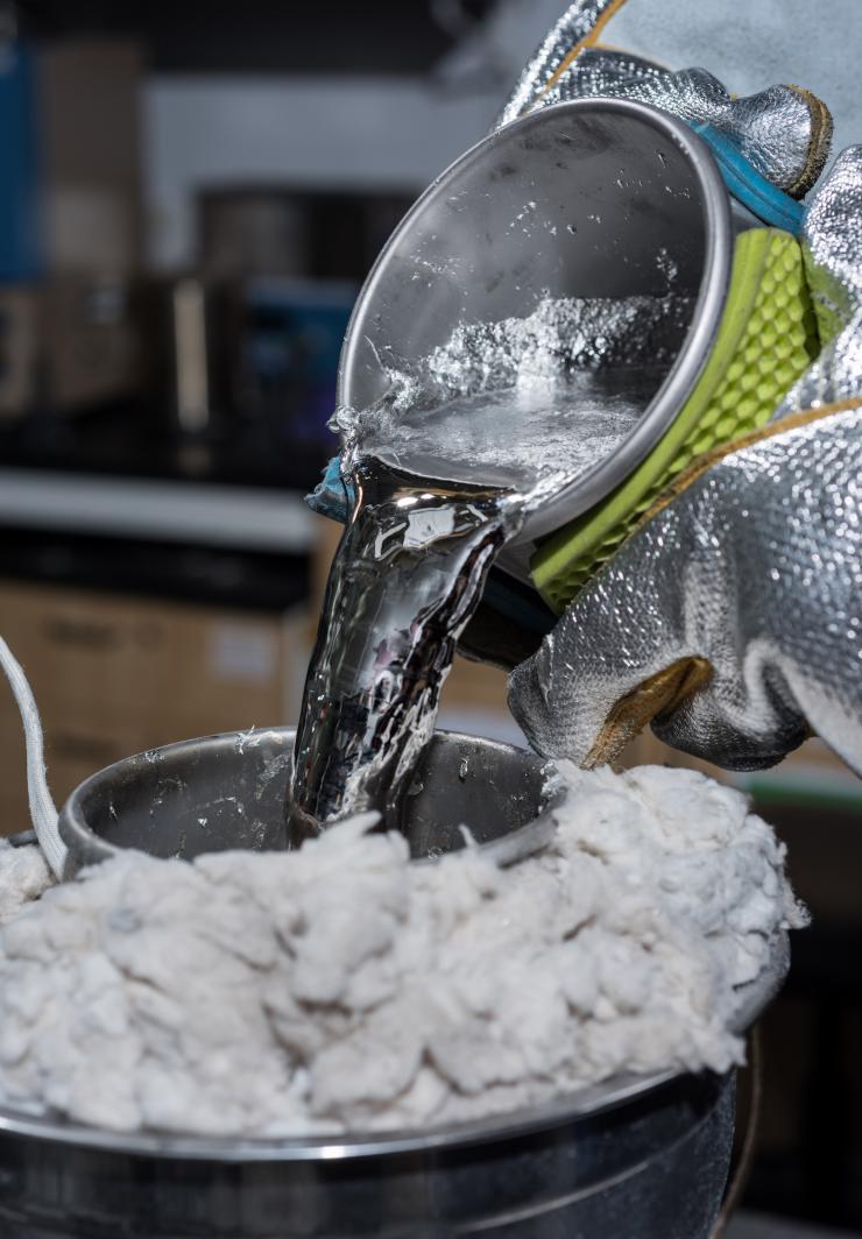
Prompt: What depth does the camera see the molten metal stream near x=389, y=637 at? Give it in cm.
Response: 60.7 cm

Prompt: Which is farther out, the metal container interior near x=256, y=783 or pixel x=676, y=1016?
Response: the metal container interior near x=256, y=783

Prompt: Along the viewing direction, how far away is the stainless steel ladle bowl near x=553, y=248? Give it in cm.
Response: 68.9 cm

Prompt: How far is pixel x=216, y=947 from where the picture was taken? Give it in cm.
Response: 53.5 cm

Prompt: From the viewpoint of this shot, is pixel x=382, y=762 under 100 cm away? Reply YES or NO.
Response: YES

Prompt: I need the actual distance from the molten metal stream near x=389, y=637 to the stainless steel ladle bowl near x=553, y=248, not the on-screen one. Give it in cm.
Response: 15.3 cm

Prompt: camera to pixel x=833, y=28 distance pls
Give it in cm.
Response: 75.1 cm

